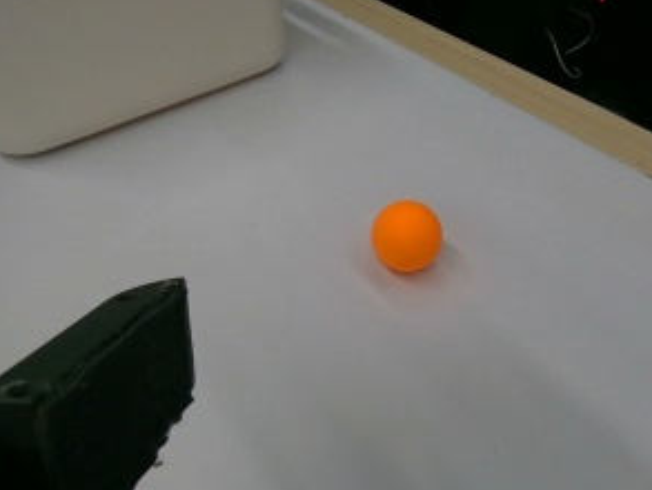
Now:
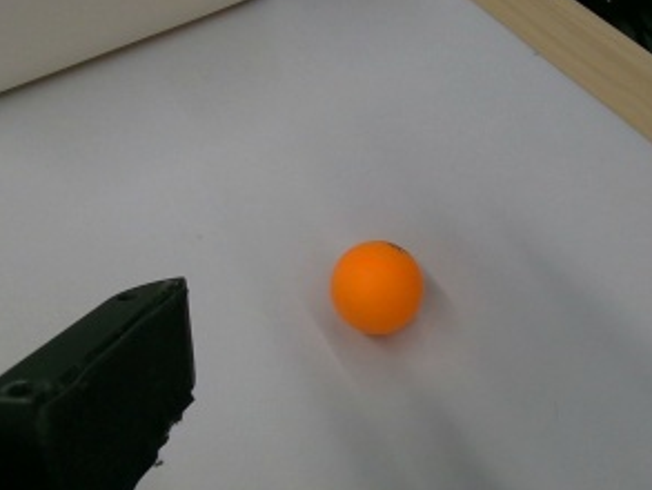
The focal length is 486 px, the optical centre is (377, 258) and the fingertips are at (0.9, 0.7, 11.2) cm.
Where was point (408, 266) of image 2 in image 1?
[431, 217]
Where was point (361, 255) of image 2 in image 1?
[394, 208]
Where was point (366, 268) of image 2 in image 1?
[400, 216]
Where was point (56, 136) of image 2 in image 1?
[127, 167]
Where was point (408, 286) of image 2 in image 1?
[432, 231]
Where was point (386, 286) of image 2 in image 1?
[415, 229]
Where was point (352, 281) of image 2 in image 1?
[390, 226]
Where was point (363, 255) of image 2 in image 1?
[396, 208]
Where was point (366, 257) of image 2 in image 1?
[398, 209]
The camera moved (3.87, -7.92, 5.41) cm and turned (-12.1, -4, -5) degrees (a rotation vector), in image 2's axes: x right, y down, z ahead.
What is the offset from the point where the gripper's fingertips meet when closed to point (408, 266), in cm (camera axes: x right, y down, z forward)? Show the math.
Same point in image 1: (431, 217)
Lens distortion: small
With the camera's turn undone = (431, 217) rotated by (12.1, 4, 5) degrees = (477, 116)
Disparity in y = 116 - 266 = -150 px
Pixels from centre = 116 - 258 = -142 px
Depth = (focal length * move down - pixels from centre * move ahead) / disparity = (486 * (-7.92) - (-142) * 5.41) / (-150) = (-3849.12 - (-768.22)) / (-150) = -3080.9 / (-150) = 20.5 cm
Right of the camera = (x - centre x) * depth / focal length = (408 - 377) * 20.5 / 486 = 1.3 cm
Down from the camera = (y - centre y) * depth / focal length = (266 - 258) * 20.5 / 486 = 0.3 cm
Offset = (right, down, depth) - fingertips = (1.3, 0.3, 20.5) - (0.9, 0.7, 11.2) = (0.4, -0.4, 9.3) cm
Between the fingers? no
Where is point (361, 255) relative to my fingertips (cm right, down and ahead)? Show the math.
Same point in image 1: (394, 208)
Lens distortion: small
With the camera's turn undone = (394, 208) rotated by (12.1, 4, 5) degrees = (439, 103)
Disparity in y = 103 - 255 = -152 px
Pixels from centre = 103 - 258 = -155 px
Depth = (focal length * move down - pixels from centre * move ahead) / disparity = (486 * (-7.92) - (-155) * 5.41) / (-152) = (-3849.12 - (-838.55)) / (-152) = -3010.57 / (-152) = 19.8 cm
Right of the camera = (x - centre x) * depth / focal length = (361 - 377) * 19.8 / 486 = -0.7 cm
Down from the camera = (y - centre y) * depth / focal length = (255 - 258) * 19.8 / 486 = -0.1 cm
Offset = (right, down, depth) - fingertips = (-0.7, -0.1, 19.8) - (0.9, 0.7, 11.2) = (-1.6, -0.8, 8.6) cm
Between the fingers? no
